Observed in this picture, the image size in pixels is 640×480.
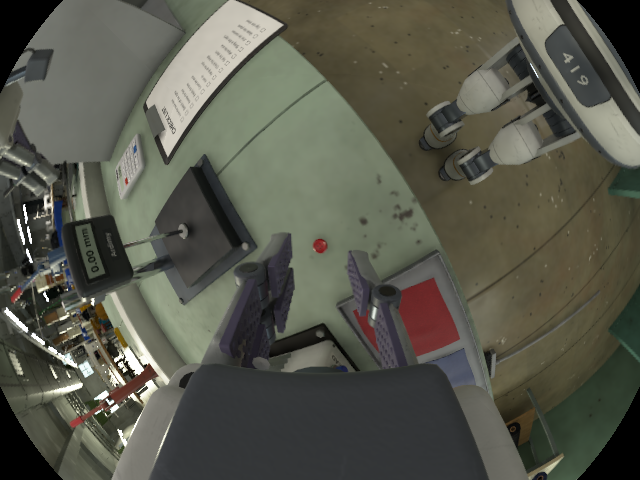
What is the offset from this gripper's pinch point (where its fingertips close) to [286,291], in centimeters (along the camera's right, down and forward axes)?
(-2.0, 0.9, -0.8)

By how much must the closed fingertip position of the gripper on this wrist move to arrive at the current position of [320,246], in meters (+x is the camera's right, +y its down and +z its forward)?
(0.000, -0.014, 0.120)

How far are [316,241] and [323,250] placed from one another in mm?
13

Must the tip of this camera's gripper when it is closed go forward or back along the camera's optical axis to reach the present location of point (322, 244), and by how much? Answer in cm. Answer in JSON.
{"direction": "forward", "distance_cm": 11.9}

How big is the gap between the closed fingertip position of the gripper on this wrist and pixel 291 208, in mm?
142

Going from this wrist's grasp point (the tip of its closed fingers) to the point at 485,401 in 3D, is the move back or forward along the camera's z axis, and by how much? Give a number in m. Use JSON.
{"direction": "back", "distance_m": 0.105}

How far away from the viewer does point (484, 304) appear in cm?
91.1

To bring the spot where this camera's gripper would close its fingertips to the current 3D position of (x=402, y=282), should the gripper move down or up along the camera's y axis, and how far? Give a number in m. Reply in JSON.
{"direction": "down", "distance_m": 0.028}

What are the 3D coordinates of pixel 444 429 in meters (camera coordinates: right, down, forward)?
(0.012, 0.018, 0.012)

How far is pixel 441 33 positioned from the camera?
0.642m

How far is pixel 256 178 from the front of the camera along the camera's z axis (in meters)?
0.259

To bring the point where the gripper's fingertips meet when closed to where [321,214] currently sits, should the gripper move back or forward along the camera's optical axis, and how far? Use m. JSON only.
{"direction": "forward", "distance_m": 0.115}

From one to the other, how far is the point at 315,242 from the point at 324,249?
0.014 meters

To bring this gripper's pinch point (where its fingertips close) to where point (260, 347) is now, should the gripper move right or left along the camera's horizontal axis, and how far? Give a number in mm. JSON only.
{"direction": "left", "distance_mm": 26}

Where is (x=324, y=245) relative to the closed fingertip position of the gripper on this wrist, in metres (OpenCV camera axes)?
(0.005, -0.016, 0.118)

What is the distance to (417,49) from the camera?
2.376 feet

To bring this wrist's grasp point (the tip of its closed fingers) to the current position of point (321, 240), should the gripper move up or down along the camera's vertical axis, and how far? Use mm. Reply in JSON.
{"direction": "up", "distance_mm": 21}

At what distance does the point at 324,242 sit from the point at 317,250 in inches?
0.54

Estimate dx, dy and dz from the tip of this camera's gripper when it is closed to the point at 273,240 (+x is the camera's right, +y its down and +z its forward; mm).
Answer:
(-28, -22, -5)

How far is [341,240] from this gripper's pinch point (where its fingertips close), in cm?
11.9
